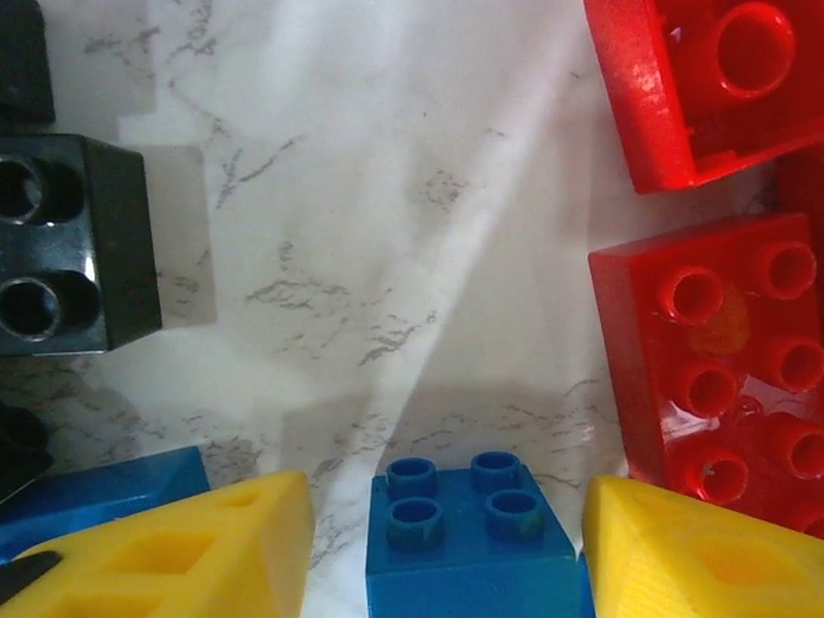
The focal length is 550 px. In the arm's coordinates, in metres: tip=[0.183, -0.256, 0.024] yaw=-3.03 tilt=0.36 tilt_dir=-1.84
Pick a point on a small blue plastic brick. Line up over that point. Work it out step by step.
Small blue plastic brick: at (471, 571)
Going straight down, the gripper lands at: (449, 501)
Gap right in the picture: about 0.001 m
Gap up in the picture: about -0.002 m
Picture right, in the arm's axes = (cos(yaw), sin(yaw)) = (cos(-3.03), sin(-3.03)) = (-0.994, -0.111)
Picture up, in the arm's axes = (-sin(yaw), cos(yaw)) = (0.111, -0.994)
Move = gap right * picture right + gap up * picture up = 0.001 * (-0.994, -0.111) + (-0.002) * (0.111, -0.994) = (-0.001, 0.002) m
Target = tip + move = (0.183, -0.256) + (-0.001, 0.002) = (0.182, -0.254) m
Distance to move = sqrt((-0.001)^2 + 0.002^2) = 0.002 m
Lined up already (within 0.02 m)? 0.002 < 0.02, so yes
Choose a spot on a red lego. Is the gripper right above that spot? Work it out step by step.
Red lego: at (710, 319)
Going straight down, the gripper lands at: (449, 501)
Gap right in the picture: about 0.041 m
Gap up in the picture: about 0.034 m
Picture right, in the arm's axes = (cos(yaw), sin(yaw)) = (cos(-3.03), sin(-3.03)) = (-0.994, -0.111)
Picture up, in the arm's axes = (-sin(yaw), cos(yaw)) = (0.111, -0.994)
Move = gap right * picture right + gap up * picture up = 0.041 * (-0.994, -0.111) + 0.034 * (0.111, -0.994) = (-0.037, -0.038) m
Target = tip + move = (0.183, -0.256) + (-0.037, -0.038) = (0.146, -0.294) m
Distance to move = sqrt((-0.037)^2 + (-0.038)^2) = 0.053 m
Lined up (within 0.02 m)? 0.053 >= 0.02, so no
